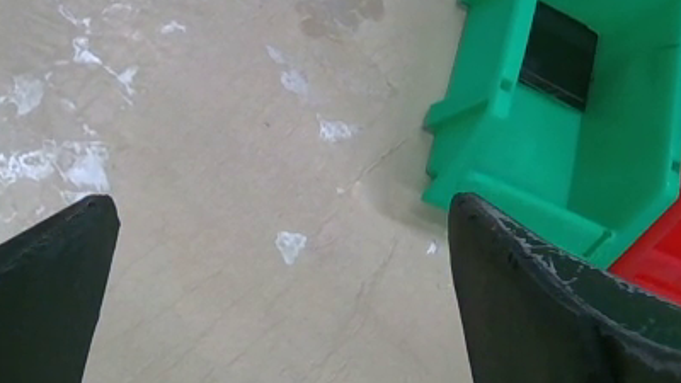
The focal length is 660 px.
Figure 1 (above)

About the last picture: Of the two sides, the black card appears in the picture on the right.
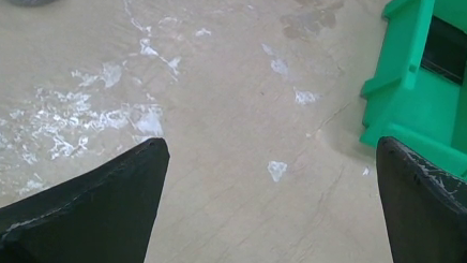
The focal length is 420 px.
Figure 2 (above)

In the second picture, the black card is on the right.
